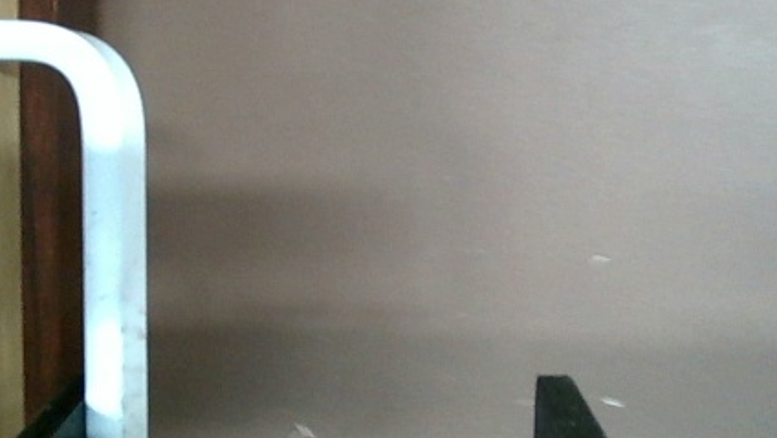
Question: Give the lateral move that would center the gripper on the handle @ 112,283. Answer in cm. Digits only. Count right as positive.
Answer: -3.6

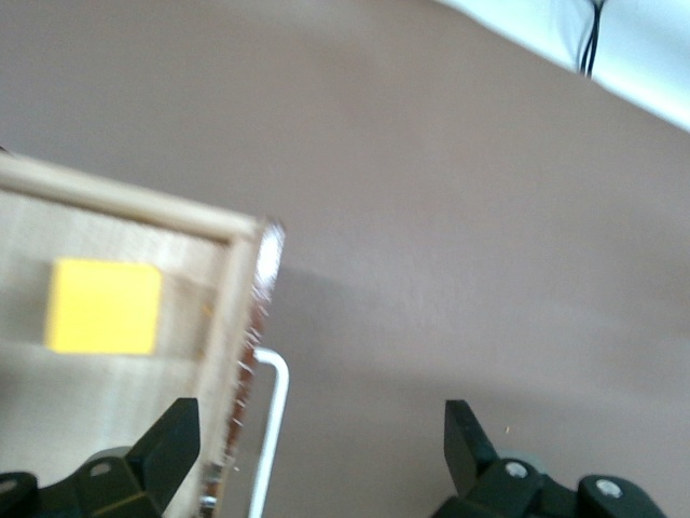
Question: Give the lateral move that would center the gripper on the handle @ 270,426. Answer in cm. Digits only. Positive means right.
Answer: -6.7

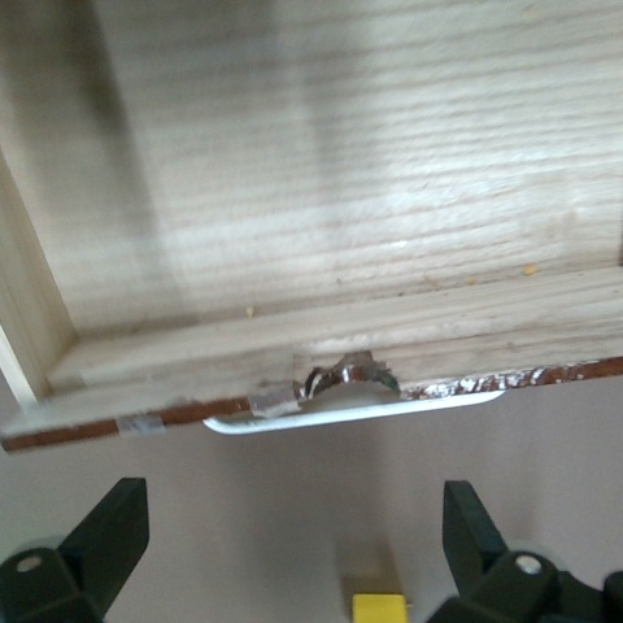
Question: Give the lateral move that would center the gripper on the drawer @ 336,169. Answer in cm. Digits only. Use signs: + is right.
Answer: +1.5

